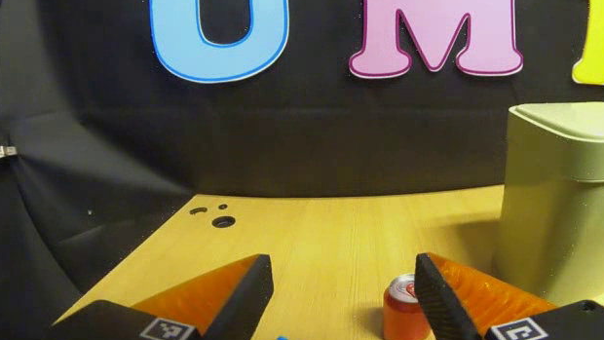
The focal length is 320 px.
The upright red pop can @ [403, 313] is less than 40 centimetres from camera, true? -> yes
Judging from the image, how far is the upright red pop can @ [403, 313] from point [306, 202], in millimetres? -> 471 millimetres
